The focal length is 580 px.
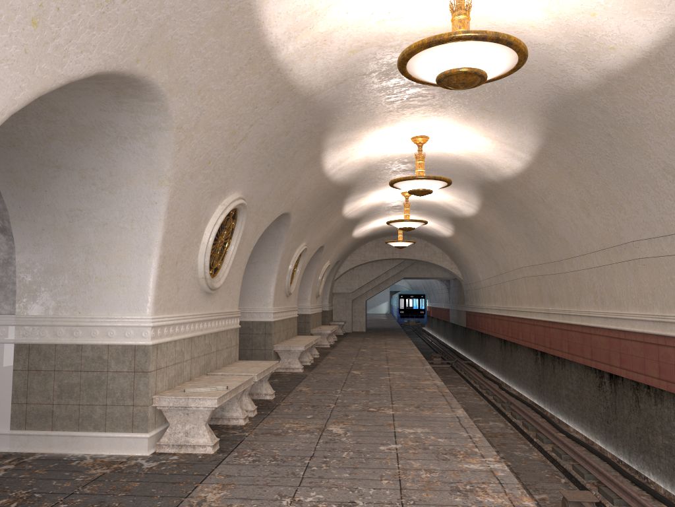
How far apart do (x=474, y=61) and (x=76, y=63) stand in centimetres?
274

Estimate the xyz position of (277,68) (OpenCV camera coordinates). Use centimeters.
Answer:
(-54, -168, 532)

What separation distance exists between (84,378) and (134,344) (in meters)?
0.56

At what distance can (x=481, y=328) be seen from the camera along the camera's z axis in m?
20.4

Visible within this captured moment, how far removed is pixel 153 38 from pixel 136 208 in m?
1.91

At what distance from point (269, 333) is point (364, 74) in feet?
20.1

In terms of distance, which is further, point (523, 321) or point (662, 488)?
point (523, 321)

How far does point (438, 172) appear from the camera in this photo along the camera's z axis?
11861mm

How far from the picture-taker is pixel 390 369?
38.7ft

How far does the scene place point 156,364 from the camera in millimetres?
5423

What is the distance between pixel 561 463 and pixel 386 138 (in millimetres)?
5629

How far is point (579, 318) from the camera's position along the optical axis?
1033 cm

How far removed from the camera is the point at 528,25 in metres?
5.43

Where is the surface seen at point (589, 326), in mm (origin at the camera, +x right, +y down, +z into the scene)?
(4245, 1226, 9843)

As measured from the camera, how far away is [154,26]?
3.60 m

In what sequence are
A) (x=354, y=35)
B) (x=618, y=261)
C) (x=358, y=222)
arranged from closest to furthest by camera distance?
(x=354, y=35), (x=618, y=261), (x=358, y=222)

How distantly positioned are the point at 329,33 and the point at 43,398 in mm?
4183

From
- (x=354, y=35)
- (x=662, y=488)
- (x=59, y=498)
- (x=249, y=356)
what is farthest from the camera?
(x=249, y=356)

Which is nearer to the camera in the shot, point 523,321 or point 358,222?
point 523,321

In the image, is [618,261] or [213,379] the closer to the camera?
[213,379]

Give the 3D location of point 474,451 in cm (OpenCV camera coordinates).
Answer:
(126, 182, 538)

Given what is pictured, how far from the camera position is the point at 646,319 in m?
7.65

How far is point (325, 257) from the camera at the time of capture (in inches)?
699
